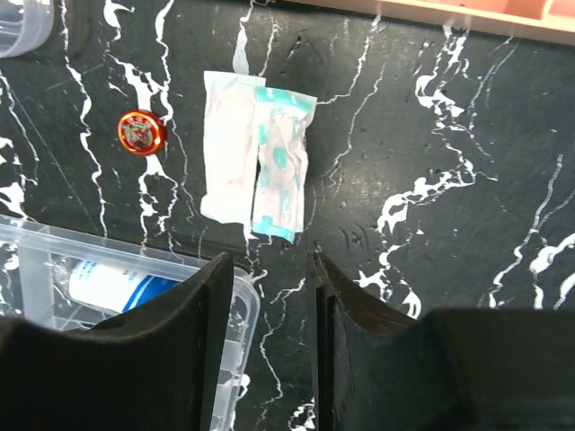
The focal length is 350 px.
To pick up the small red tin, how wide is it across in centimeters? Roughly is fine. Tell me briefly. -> 3 centimeters wide.
